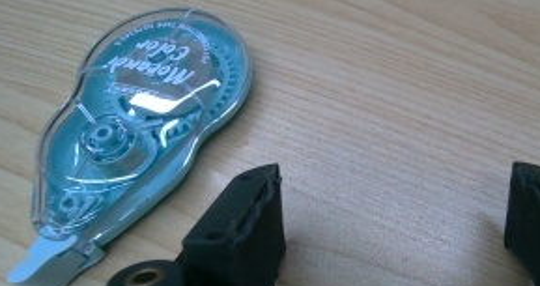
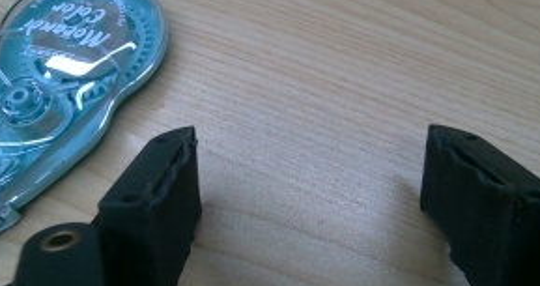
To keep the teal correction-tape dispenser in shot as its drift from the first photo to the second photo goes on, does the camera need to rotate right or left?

left

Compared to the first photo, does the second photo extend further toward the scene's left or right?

right

